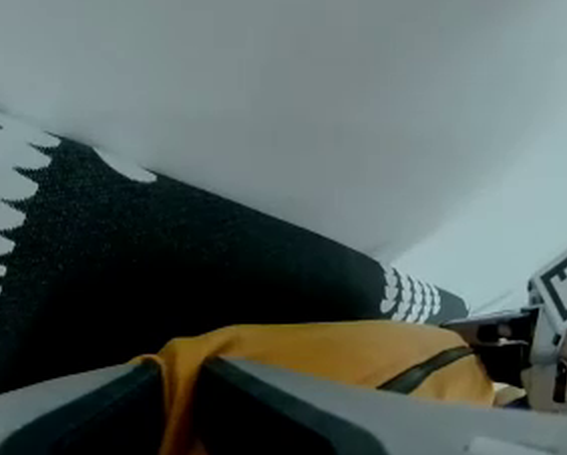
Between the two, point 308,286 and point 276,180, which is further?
point 308,286

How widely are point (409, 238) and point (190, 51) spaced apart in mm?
371

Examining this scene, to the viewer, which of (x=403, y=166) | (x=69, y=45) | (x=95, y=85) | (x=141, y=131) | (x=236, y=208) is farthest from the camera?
(x=403, y=166)

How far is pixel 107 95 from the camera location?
13.8cm

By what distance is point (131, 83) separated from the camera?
0.455 ft

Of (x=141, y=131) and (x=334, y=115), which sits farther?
(x=334, y=115)

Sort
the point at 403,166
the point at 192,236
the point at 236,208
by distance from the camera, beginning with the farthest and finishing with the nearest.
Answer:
1. the point at 403,166
2. the point at 236,208
3. the point at 192,236

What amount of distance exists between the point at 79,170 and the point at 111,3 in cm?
9.2

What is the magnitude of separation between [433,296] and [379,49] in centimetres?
56.7

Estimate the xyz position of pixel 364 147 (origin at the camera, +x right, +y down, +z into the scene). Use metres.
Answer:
(0.067, -0.062, 0.248)

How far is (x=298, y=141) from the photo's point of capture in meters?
0.219

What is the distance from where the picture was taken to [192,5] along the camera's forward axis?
0.396ft

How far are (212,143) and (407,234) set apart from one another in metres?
0.306

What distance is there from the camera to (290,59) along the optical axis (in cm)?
16.5

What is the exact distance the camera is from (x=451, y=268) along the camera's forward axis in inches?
24.22

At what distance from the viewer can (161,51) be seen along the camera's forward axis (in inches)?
5.21

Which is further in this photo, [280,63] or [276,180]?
[276,180]

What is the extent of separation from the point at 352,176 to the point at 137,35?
204 mm

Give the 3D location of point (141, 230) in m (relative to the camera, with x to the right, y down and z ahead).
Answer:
(-0.087, 0.002, 0.174)

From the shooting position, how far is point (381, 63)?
7.45 inches

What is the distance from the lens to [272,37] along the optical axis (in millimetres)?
150

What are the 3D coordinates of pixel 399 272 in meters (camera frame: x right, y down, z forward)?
(0.185, 0.071, 0.499)

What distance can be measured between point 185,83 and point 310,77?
76 millimetres
